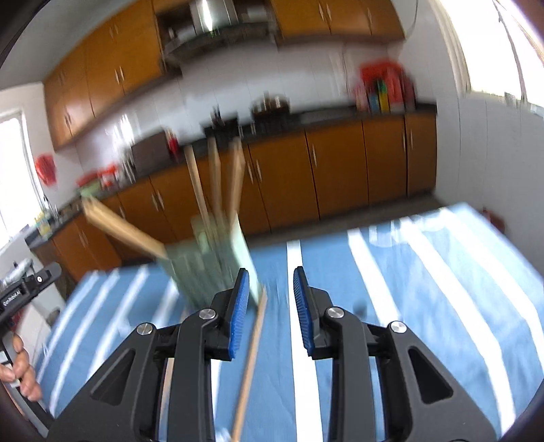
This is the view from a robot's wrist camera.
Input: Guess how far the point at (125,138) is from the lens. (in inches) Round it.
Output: 65in
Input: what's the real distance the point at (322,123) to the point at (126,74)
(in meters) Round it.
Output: 1.60m
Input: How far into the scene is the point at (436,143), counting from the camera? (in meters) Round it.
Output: 1.27m
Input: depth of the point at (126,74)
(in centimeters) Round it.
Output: 106cm
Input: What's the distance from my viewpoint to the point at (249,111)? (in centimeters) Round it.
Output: 166cm
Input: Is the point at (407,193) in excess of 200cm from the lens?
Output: no
